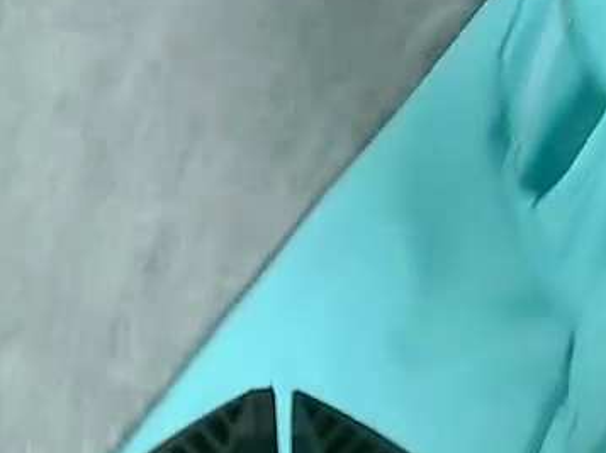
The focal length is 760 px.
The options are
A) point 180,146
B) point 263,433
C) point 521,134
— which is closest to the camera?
point 263,433

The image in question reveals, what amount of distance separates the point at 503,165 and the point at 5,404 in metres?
0.20

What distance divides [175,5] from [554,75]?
0.433 feet

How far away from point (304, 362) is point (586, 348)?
9.2 cm

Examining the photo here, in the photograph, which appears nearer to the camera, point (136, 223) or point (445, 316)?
point (445, 316)

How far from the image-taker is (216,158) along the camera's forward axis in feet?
0.89

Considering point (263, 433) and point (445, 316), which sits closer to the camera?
point (263, 433)

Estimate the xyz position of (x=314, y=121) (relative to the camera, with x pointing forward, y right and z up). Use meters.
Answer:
(0.265, 0.004, 0.036)

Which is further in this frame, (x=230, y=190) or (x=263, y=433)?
(x=230, y=190)

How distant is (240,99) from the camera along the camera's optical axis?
10.67 inches

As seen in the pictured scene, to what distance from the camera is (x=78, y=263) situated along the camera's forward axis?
283 mm

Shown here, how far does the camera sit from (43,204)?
0.29 m

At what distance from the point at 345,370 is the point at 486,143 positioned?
8.9cm

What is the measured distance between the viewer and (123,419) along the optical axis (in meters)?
0.28

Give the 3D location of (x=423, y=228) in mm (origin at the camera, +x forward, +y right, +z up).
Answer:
(252, 40, -1)

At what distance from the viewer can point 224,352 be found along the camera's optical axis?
268mm

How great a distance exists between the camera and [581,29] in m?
0.24

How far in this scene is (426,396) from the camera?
0.823 ft

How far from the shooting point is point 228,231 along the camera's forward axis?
271 mm

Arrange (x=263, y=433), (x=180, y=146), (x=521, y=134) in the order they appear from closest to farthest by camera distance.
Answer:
1. (x=263, y=433)
2. (x=521, y=134)
3. (x=180, y=146)

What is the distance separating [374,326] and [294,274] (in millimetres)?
33

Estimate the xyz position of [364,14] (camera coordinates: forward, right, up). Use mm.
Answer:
(263, 21, 71)

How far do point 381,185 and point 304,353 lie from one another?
63 mm
